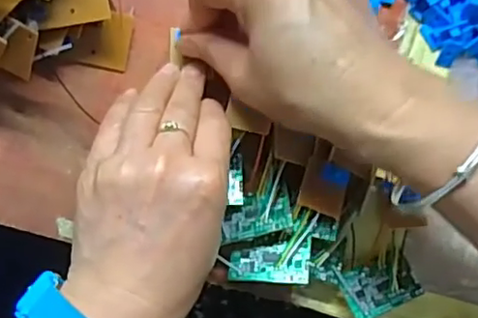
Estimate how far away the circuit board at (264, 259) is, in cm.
33.1
